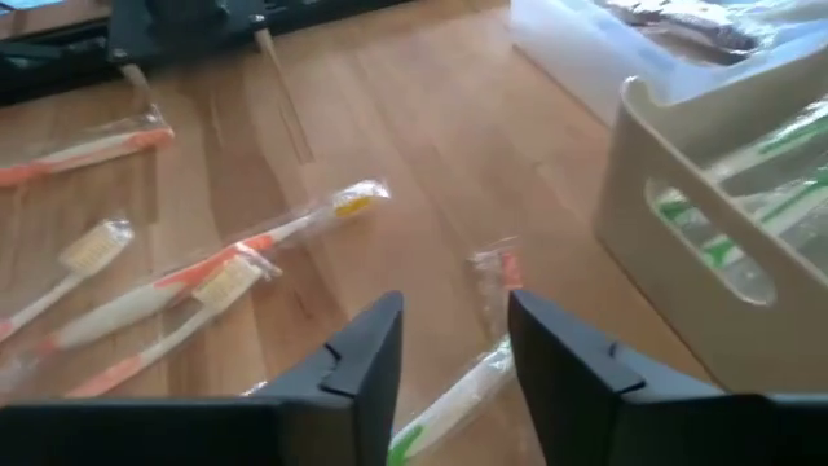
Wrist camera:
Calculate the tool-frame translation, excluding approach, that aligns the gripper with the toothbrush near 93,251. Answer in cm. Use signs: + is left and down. 18.6, 3.2
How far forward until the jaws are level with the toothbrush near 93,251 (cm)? 10.8
